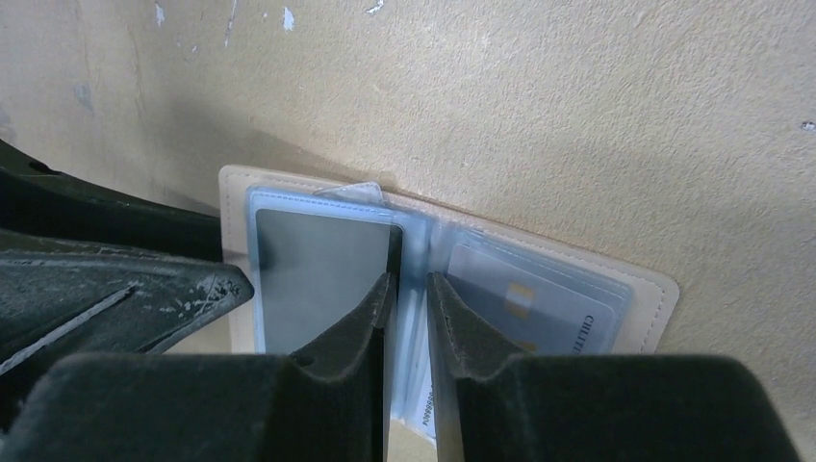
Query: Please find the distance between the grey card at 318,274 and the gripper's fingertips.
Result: 3.8cm
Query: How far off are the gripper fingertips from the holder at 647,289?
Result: 7.5cm
